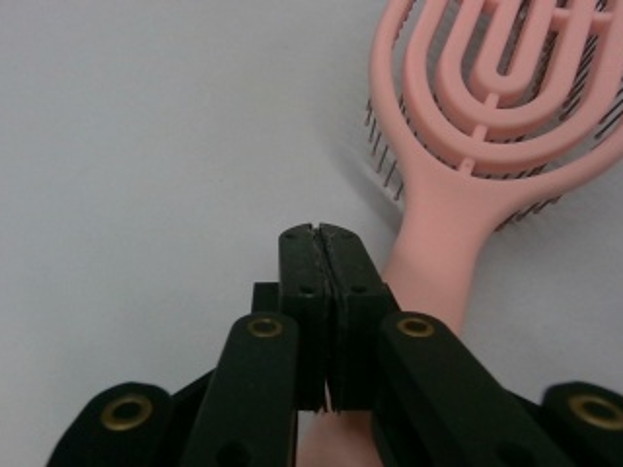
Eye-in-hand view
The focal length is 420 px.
pixel (242, 407) distance from lens = 5.2 centimeters.
brush handle pixel = (437, 263)
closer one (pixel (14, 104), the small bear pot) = Not in view.
